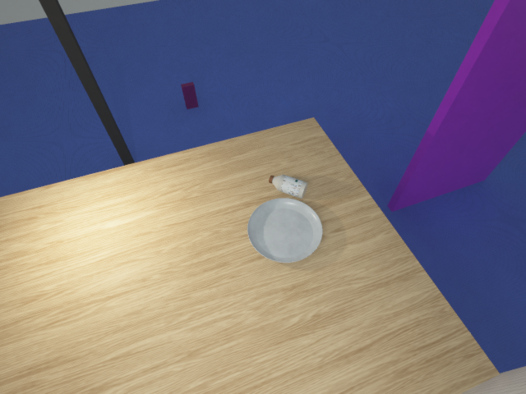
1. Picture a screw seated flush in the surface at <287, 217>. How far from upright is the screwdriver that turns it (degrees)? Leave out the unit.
0
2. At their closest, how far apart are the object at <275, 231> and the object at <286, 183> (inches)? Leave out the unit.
0.7
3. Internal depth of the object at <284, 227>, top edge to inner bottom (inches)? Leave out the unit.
1.0
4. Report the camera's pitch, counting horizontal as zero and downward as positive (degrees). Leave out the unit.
53
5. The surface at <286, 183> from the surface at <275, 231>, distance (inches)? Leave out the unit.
7.3
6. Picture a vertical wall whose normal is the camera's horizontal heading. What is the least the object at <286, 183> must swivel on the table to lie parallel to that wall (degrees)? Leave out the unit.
25
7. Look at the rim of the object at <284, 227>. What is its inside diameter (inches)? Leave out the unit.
10.0
